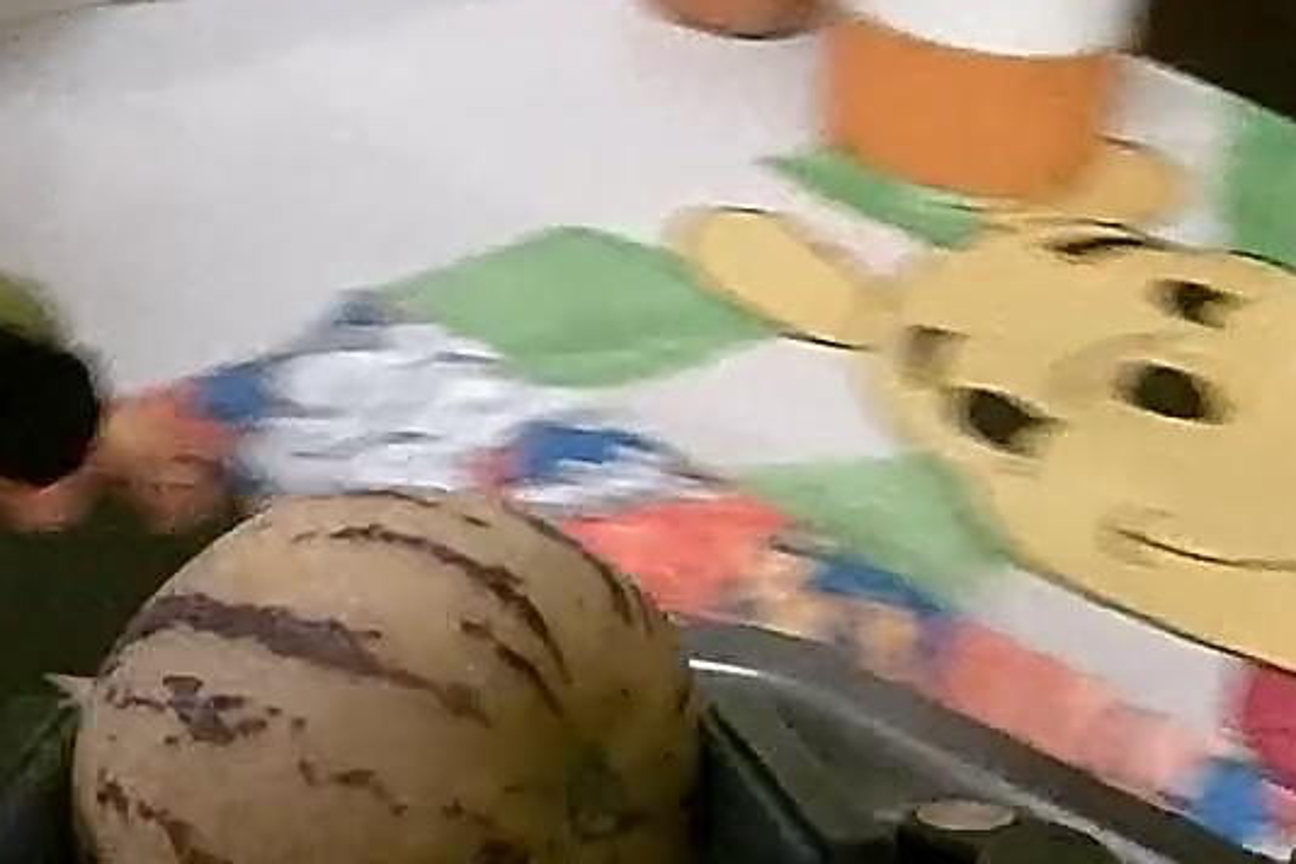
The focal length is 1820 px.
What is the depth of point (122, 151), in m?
0.458
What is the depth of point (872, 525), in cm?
33.5
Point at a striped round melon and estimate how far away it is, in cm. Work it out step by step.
Location: (389, 760)
Endpoints: (76, 787), (692, 787)
Span in pixels = 692 - 76 = 616 px
Actual span ≈ 4.3 cm
Distance from the camera = focal length × actual span / span in pixels = 1820 × 4.3 / 616 = 12.7 cm
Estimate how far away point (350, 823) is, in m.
0.114
